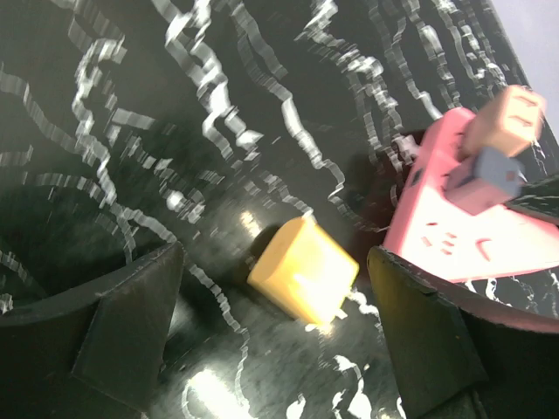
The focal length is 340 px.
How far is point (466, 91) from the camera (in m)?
0.33
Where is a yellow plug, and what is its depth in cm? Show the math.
Position in the image: (301, 270)
Edge pixels: (266, 247), (344, 299)
Size in pixels = sqrt((344 - 266)^2 + (299 - 247)^2) = 94 px
Real size ≈ 4.8 cm
Distance = focal length * real size / size in pixels = 340 * 4.8 / 94 = 17.4 cm
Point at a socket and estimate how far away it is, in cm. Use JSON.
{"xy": [463, 227], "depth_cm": 22.2}
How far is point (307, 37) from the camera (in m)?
0.23
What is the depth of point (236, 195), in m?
0.19
